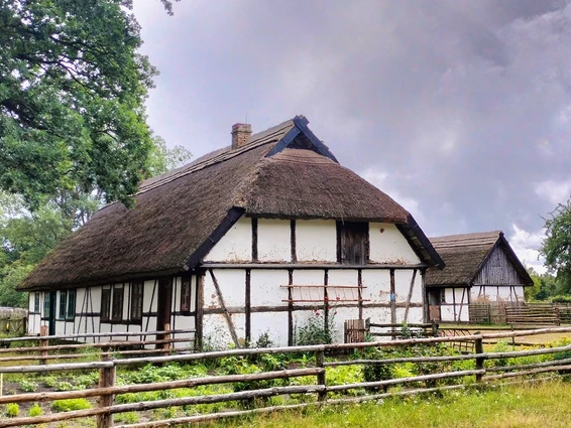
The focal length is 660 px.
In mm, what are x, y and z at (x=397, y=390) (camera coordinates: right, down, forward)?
(1833, 2854, 10704)

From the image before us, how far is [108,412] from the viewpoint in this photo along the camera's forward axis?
8.13 m

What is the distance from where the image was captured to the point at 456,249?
39.8m

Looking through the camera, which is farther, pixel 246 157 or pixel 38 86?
pixel 246 157

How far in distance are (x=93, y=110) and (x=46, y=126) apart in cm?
115

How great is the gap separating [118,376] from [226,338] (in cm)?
448

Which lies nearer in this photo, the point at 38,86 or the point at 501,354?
the point at 501,354

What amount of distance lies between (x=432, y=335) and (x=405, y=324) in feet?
4.96

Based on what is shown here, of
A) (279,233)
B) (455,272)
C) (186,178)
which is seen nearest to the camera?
(279,233)

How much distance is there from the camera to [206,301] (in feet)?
60.1

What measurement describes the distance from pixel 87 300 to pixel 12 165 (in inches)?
464

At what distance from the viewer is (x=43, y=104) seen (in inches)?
618

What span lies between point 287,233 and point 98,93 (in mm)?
6516

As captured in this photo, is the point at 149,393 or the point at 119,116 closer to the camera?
the point at 149,393

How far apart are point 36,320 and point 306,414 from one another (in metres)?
26.0

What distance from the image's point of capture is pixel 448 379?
11.5 m

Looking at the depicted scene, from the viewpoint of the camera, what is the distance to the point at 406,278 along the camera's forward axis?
858 inches

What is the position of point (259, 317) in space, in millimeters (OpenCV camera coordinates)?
(-696, 2942, 19060)

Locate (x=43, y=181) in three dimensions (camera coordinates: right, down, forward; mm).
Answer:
(-5308, -727, 15173)

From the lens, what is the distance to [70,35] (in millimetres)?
16874

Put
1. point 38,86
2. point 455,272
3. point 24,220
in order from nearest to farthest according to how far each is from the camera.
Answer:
point 38,86 < point 455,272 < point 24,220

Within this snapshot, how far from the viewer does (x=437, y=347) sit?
16556mm

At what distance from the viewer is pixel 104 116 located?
1674 centimetres
